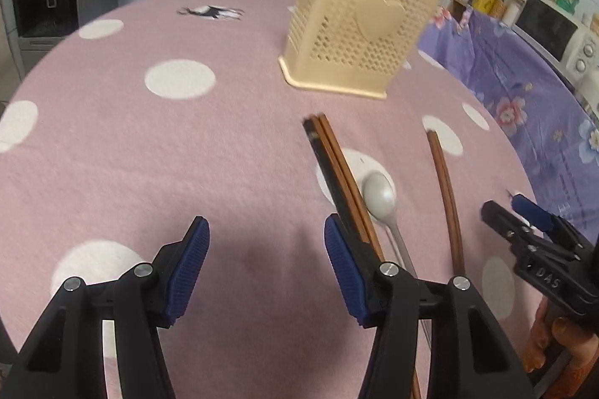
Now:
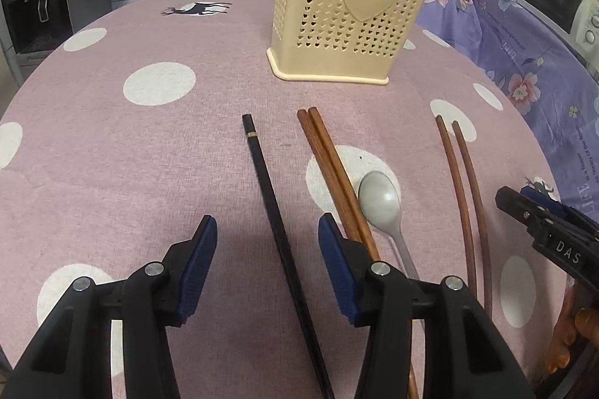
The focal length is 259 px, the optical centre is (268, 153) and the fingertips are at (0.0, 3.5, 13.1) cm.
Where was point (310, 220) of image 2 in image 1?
[321, 210]
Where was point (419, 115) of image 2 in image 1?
[412, 128]
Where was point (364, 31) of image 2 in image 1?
[370, 49]
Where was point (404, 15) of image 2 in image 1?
[406, 38]
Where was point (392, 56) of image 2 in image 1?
[392, 74]
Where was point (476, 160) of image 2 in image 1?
[462, 172]
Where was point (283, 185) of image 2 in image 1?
[297, 179]
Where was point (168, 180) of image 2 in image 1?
[193, 167]
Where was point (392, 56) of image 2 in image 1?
[392, 75]
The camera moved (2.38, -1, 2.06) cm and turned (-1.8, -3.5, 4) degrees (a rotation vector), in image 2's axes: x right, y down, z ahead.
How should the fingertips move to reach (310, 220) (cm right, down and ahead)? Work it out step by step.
Match in image 1: (321, 210)
Lens distortion: small
Corrected for the turn = (321, 210) rotated by (1.8, 3.5, -4) degrees = (341, 198)
Disparity in x = 341 - 310 = 31 px
Pixels from centre = 341 - 268 = 73 px
Depth = (focal length × move right - pixels from centre × move ahead) / disparity = (259 × 2.38 - 73 × 2.06) / 31 = (616.42 - 150.38) / 31 = 466.04 / 31 = 15.0 cm
Right of the camera = (x - centre x) × depth / focal length = (310 - 268) × 15.0 / 259 = 2.4 cm
Down from the camera = (y - centre y) × depth / focal length = (220 - 153) × 15.0 / 259 = 3.9 cm
Offset = (right, down, depth) - fingertips = (2.4, 3.9, 15.0) - (0.0, 3.5, 13.1) = (2.4, 0.4, 1.9) cm
Would the fingertips close on that exact spot? no
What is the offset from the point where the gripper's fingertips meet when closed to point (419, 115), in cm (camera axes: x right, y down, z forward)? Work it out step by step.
Match in image 1: (412, 128)
Lens distortion: too large to triangulate
Estimated depth ≈ 23.4 cm
Right of the camera ≈ 15.7 cm
Down from the camera ≈ -3.9 cm
Offset = (right, down, depth) - fingertips = (15.7, -3.9, 23.4) - (0.0, 3.5, 13.1) = (15.7, -7.4, 10.3) cm
Would the fingertips close on that exact spot? no
